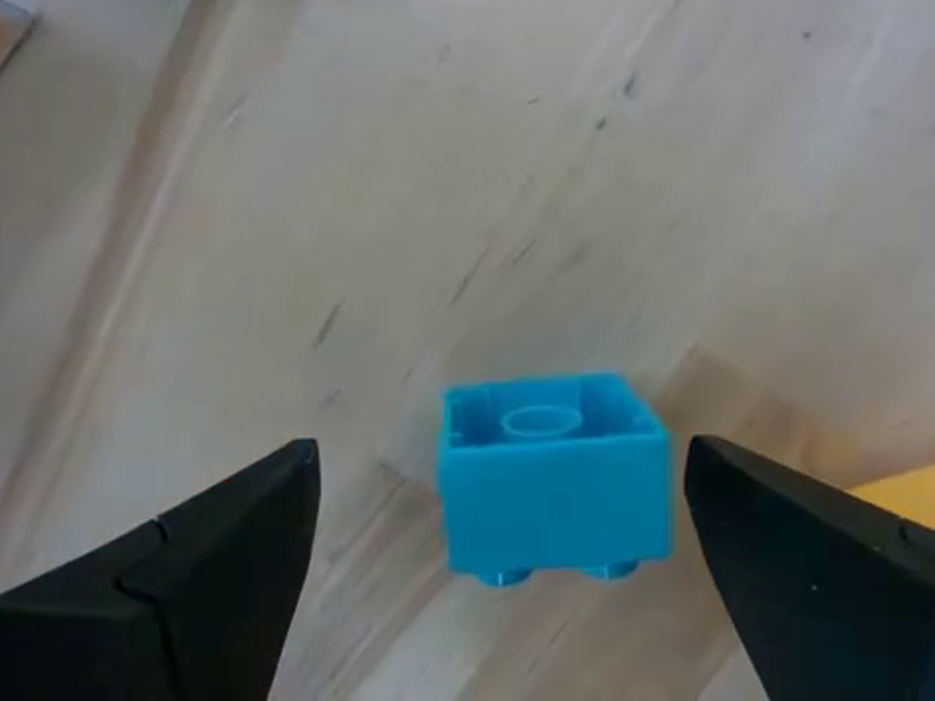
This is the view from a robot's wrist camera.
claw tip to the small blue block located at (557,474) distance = 2.3 centimeters.
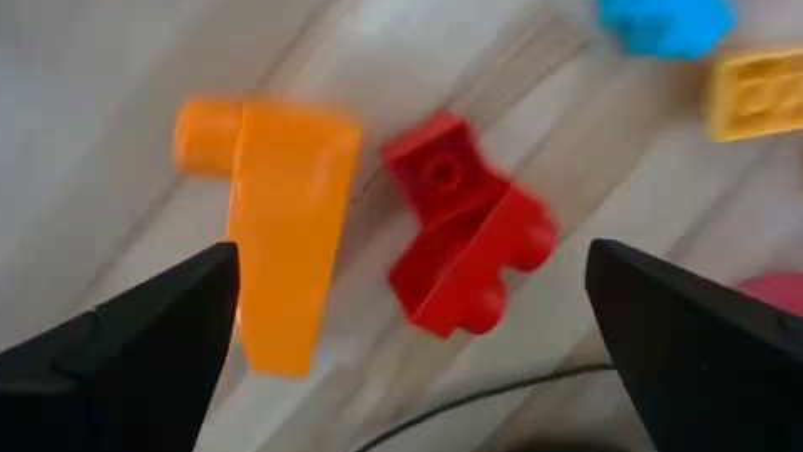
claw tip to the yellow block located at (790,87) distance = 19.3 centimeters.
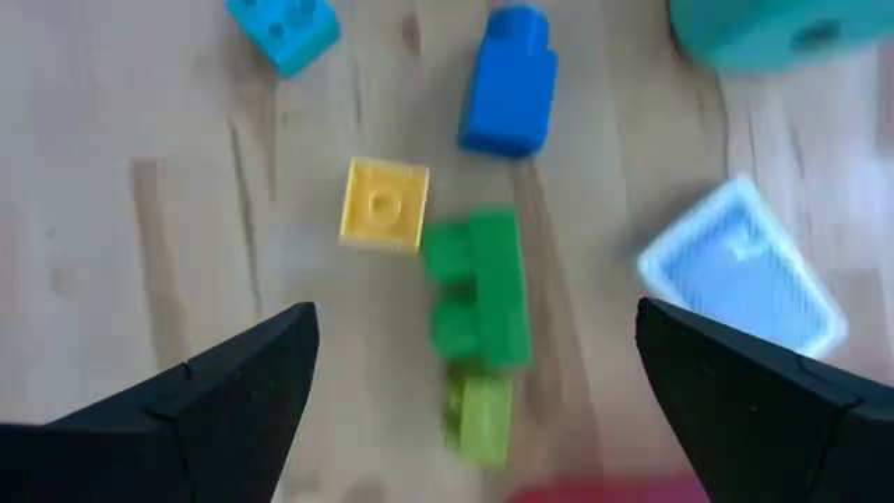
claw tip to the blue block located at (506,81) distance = 10.9 centimeters.
